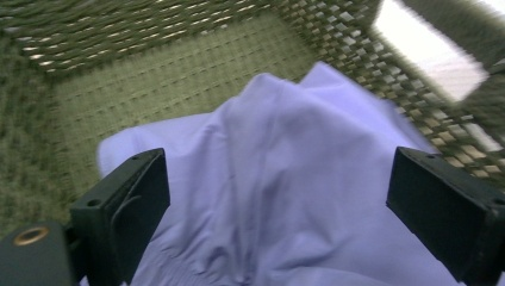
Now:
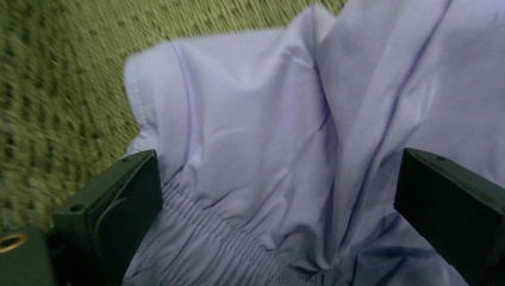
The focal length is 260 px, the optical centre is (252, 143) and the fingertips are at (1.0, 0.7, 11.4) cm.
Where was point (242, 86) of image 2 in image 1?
[177, 152]
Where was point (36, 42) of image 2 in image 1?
[34, 130]
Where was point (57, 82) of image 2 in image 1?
[48, 159]
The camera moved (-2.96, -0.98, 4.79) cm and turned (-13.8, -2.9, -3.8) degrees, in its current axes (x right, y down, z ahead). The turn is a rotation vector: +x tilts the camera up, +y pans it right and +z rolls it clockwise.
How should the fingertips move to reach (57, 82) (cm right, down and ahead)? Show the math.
Same point in image 1: (48, 159)
Lens distortion: small
Without the rotation = (48, 159) rotated by (13.8, 2.9, 3.8) degrees = (66, 83)
Shift in x = 66 − 57 = 9 px, too small to triangulate
Depth ≈ 14.6 cm
Right of the camera ≈ -11.1 cm
Down from the camera ≈ -3.4 cm
Offset = (right, down, depth) − fingertips = (-11.1, -3.4, 14.6) − (1.0, 0.7, 11.4) = (-12.1, -4.1, 3.2) cm
Between the fingers? no
